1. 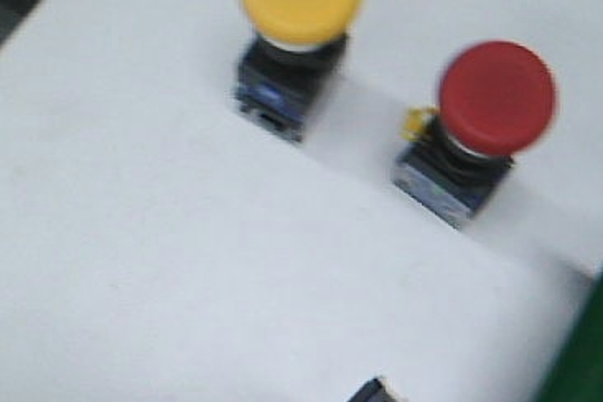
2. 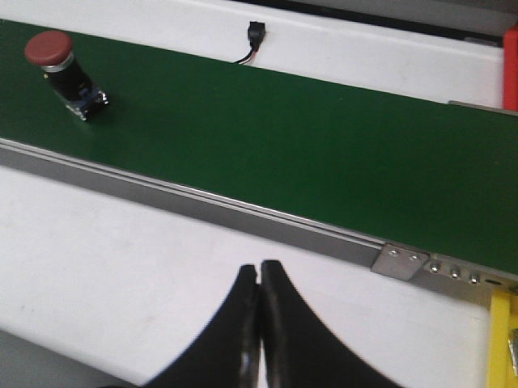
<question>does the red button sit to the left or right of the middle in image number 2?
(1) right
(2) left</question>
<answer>(2)</answer>
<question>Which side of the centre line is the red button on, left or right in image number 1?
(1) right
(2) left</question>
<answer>(1)</answer>
